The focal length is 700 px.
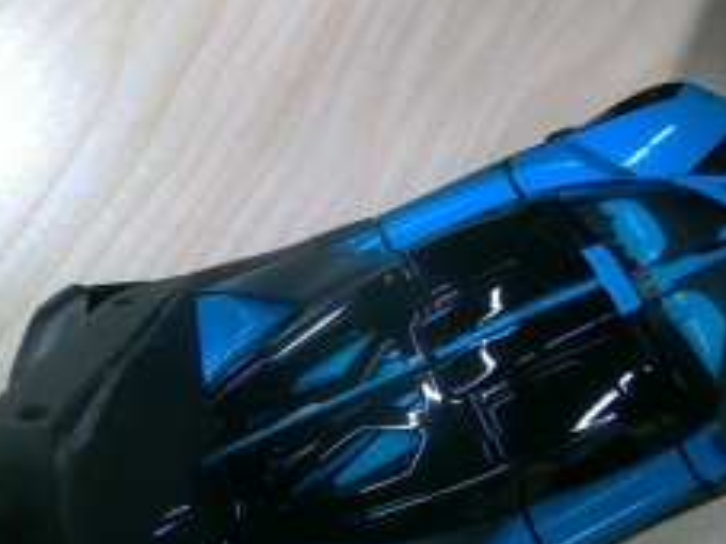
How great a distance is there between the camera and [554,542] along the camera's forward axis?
0.09 meters

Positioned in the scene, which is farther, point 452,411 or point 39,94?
point 39,94

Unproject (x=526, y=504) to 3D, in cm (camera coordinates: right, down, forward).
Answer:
(2.0, 2.9, 8.5)

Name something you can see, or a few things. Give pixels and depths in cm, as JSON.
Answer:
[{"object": "glossy blue-and-black toy car", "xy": [500, 385], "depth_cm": 8.9}]

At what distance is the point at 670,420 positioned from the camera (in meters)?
0.09

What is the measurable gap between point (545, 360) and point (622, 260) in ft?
0.06

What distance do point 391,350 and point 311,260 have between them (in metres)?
0.02

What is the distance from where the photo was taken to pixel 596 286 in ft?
0.31

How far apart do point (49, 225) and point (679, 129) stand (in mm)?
128

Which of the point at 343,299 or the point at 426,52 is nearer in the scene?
the point at 343,299

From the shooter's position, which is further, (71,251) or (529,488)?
(71,251)

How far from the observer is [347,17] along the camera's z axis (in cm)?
17.6

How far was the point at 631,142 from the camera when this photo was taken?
0.351 ft

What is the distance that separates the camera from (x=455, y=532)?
0.08 metres

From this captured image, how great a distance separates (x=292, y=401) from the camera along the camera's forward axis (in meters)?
0.09

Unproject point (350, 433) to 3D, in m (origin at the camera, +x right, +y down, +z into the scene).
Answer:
(-0.001, 0.020, 0.087)

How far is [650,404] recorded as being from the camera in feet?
0.29
